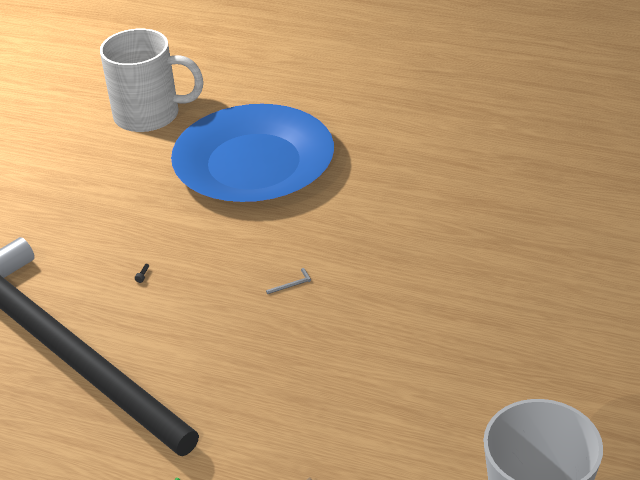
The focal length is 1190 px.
Query: Which is closer to where the photo was taken from, the surface at x=549, y=463 or the plate near x=252, y=152? Format: JSON
Result: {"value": "surface at x=549, y=463"}
Query: How far apart, point to point, are the plate near x=252, y=152 and the mug near x=144, y=82? Use cm. No need to be exact. Format: JSON
Result: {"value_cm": 15}
Query: what depth is the mug near x=144, y=82 at
Use cm. No need to be exact. Format: JSON
Result: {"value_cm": 134}
